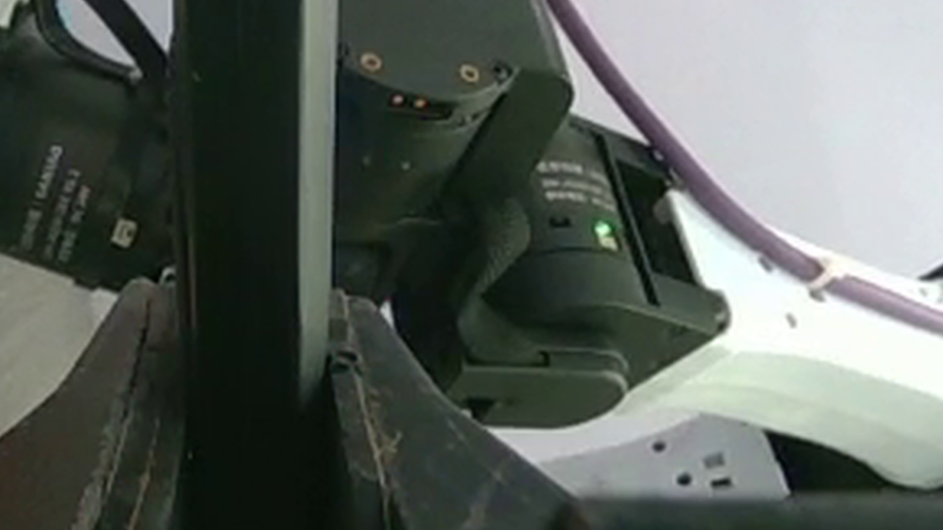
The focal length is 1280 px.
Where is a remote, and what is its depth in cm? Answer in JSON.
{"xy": [255, 17], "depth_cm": 9.4}
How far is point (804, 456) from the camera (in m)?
0.487
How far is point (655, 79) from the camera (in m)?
0.842
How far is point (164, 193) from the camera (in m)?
0.315
